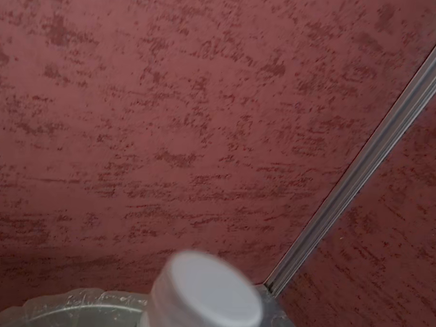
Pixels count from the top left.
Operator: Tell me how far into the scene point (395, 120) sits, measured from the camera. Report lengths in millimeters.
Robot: ~708 millimeters.
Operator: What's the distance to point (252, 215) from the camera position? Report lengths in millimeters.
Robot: ~654 millimeters.
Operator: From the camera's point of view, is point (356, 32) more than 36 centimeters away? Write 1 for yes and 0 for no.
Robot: 1
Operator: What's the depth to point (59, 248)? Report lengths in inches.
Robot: ~17 inches.
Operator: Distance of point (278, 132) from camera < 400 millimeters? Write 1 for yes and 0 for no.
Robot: 0
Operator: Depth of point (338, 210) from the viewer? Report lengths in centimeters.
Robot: ~78 centimeters.
